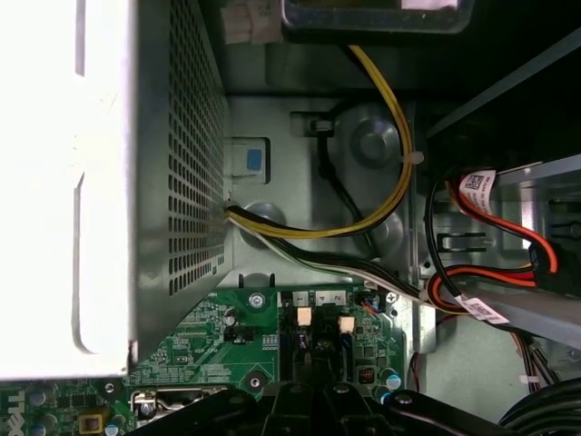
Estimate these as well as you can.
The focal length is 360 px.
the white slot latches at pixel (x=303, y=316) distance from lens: 188 mm
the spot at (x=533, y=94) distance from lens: 123 mm
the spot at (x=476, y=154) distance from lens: 144 mm
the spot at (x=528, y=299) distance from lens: 130 mm
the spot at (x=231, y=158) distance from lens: 203 mm
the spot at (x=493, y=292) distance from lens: 139 mm
